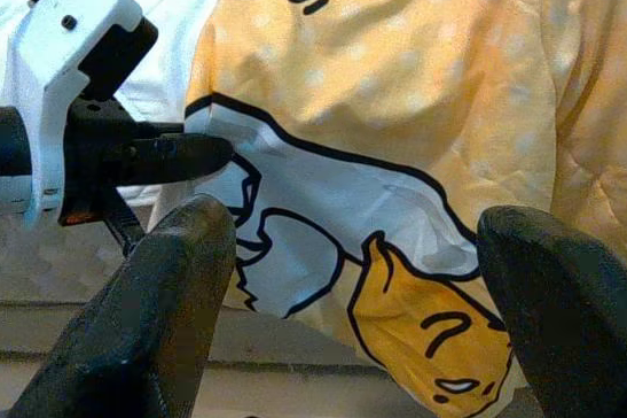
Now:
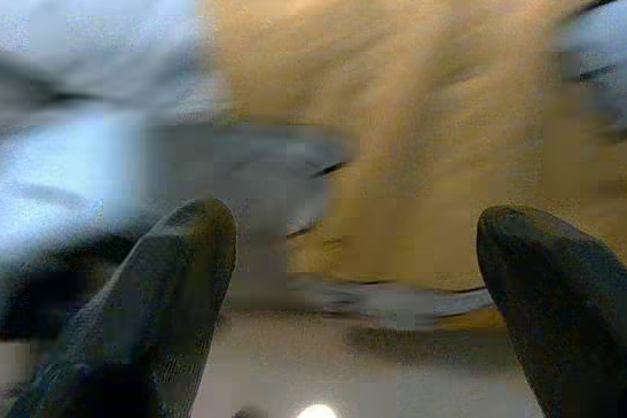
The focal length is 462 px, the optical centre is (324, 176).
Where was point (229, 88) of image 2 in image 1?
hidden
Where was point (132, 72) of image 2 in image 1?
hidden
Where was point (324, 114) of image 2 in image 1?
hidden
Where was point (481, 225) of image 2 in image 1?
on the gripper
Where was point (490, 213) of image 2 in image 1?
on the gripper
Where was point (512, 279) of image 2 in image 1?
on the gripper
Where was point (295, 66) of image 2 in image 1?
hidden
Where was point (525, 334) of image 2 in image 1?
on the gripper
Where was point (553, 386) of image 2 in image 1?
on the gripper
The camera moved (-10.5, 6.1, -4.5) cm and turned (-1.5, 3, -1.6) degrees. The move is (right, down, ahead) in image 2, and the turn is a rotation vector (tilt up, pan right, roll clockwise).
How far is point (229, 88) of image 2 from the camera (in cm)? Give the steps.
In image 1: hidden, so can't triangulate
Depth by eye ≈ 37.2 cm
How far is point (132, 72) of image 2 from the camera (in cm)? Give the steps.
In image 1: hidden, so can't triangulate
Depth by eye ≈ 38.2 cm
